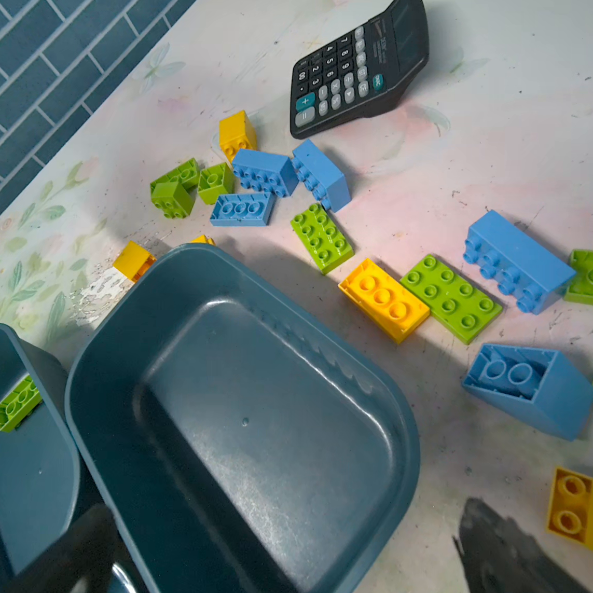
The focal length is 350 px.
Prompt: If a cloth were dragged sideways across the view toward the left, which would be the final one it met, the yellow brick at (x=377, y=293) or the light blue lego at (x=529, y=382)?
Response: The yellow brick.

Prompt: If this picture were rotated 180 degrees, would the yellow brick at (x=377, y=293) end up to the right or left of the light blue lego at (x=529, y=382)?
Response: Right.

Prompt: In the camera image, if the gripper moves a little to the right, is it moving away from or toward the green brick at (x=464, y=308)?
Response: Toward.

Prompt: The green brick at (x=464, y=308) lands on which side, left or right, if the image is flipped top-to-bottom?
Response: Right.

